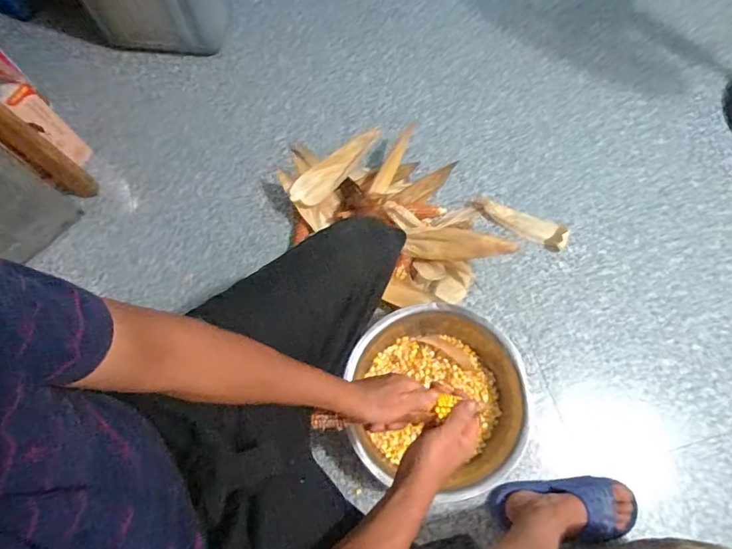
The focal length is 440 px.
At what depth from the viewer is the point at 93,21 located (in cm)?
115.0

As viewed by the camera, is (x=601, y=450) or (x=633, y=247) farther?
(x=633, y=247)

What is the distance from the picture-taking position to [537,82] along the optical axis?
111.9 cm

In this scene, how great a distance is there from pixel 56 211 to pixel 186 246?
268mm

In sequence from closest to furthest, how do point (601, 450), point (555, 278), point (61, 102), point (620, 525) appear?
1. point (620, 525)
2. point (601, 450)
3. point (555, 278)
4. point (61, 102)

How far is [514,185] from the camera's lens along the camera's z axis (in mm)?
1047

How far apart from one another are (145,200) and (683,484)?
126.0 cm

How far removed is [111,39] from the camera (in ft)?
3.79

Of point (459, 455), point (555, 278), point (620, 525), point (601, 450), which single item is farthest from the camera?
point (555, 278)

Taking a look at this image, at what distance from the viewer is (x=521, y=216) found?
3.294ft

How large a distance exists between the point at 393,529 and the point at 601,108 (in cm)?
109.3

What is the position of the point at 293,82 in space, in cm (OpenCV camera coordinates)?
(-19.0, -50.0, 115.0)

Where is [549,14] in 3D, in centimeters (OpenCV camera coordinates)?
(48.8, -69.1, 117.4)

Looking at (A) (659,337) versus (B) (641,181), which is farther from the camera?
(B) (641,181)

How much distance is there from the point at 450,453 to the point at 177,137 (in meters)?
0.96

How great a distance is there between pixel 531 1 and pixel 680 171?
0.60m

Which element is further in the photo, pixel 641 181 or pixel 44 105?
pixel 641 181

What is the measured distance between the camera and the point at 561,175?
41.24 inches

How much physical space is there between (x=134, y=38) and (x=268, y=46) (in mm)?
346

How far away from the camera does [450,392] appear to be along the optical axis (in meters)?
0.57

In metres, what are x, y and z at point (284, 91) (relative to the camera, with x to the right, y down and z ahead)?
(-0.210, -0.472, 1.137)

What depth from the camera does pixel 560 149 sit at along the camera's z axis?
1.07 metres

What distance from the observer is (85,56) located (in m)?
1.13
